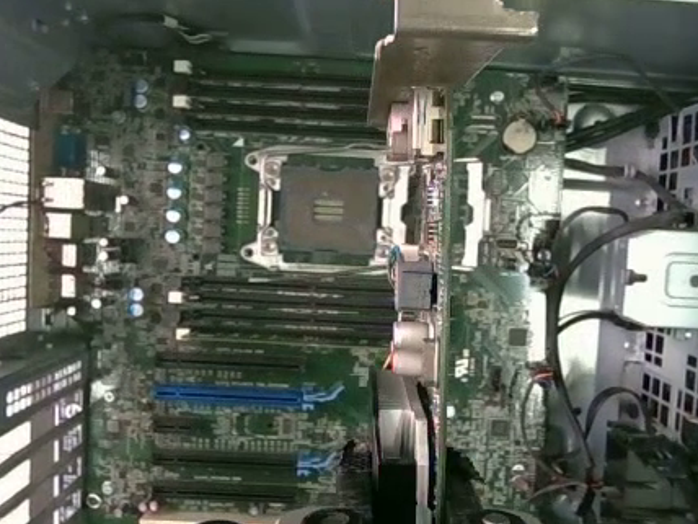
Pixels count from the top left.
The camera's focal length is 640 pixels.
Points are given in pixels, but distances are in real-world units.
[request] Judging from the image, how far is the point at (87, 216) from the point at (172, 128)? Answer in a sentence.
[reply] The actual distance between the point at (87, 216) and the point at (172, 128) is close to 0.073 m.
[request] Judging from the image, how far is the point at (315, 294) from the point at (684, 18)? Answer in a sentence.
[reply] The actual distance between the point at (315, 294) and the point at (684, 18) is close to 0.240 m.
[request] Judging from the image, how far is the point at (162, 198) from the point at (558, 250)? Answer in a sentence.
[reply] The actual distance between the point at (162, 198) and the point at (558, 250) is close to 0.245 m.
